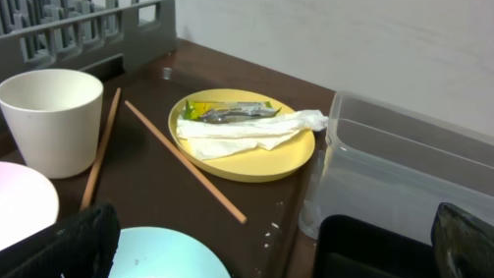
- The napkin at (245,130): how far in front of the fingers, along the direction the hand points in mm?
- 285 mm
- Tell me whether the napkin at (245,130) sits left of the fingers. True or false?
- True
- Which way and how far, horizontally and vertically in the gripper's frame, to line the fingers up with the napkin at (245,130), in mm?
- Left: 35 mm and down: 115 mm
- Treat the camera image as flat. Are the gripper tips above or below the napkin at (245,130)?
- Below
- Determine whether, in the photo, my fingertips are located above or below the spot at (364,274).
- Above
